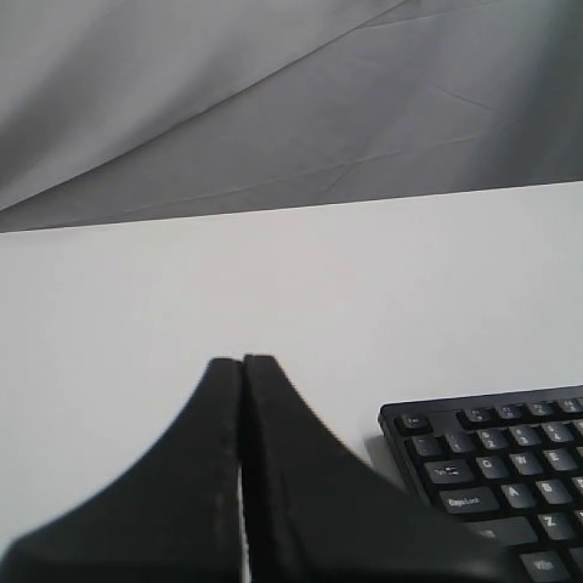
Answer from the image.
What is the depth gap between the gripper fingertips and the keyboard @ column 526, row 467, along the approach direction only? Answer in centimetres.

15.8

For the fingers to point straight at the keyboard @ column 526, row 467, how much horizontal and vertical travel is needed? Answer in centimetres. Use signs: + is right and up.

[15.0, -13.8]

